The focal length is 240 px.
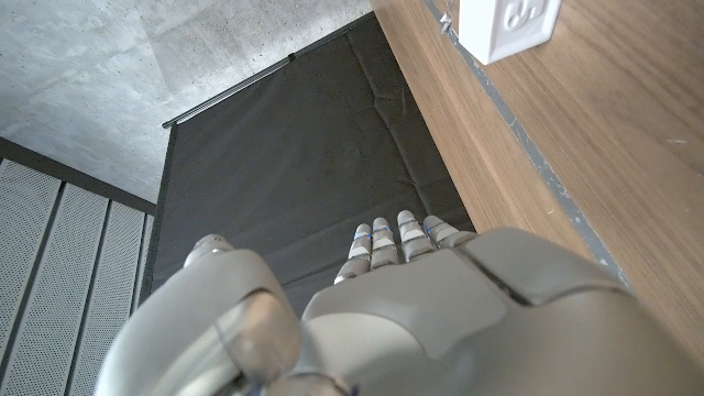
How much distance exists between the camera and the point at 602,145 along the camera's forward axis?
0.612ft

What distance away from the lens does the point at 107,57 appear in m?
0.857

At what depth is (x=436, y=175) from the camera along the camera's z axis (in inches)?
22.41

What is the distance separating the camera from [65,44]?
0.801m

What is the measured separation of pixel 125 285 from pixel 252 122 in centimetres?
110.3

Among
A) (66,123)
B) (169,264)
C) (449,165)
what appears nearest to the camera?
(449,165)

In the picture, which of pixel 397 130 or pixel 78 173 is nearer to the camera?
pixel 397 130

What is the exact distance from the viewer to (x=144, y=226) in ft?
4.705

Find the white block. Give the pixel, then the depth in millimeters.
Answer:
[508, 25], 190 millimeters

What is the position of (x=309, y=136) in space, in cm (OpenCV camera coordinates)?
(-11.1, -18.6, 73.3)

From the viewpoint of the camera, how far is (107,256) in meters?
1.220

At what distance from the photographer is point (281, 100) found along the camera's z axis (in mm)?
842

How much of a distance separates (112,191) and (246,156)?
111.5cm

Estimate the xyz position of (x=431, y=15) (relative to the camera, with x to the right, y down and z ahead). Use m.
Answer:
(0.142, -0.290, 0.409)

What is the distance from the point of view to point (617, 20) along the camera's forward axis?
0.153 meters

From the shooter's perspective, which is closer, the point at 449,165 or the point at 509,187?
the point at 509,187

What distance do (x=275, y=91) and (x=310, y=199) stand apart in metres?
0.454

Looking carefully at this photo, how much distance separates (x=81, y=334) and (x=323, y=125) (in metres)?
1.324
